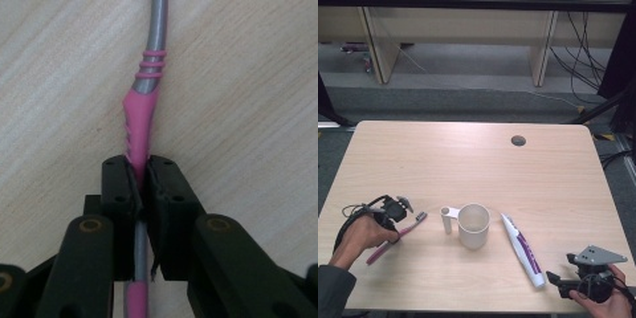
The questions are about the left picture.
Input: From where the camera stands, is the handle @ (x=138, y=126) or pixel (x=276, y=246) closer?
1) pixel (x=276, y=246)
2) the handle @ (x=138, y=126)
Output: 2) the handle @ (x=138, y=126)
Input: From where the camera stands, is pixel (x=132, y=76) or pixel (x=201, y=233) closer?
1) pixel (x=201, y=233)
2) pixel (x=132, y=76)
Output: 1) pixel (x=201, y=233)
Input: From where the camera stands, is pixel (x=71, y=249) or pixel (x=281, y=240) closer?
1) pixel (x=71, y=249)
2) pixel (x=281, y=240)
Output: 1) pixel (x=71, y=249)
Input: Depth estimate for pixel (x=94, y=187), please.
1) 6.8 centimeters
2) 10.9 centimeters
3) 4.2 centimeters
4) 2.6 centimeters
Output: 2) 10.9 centimeters
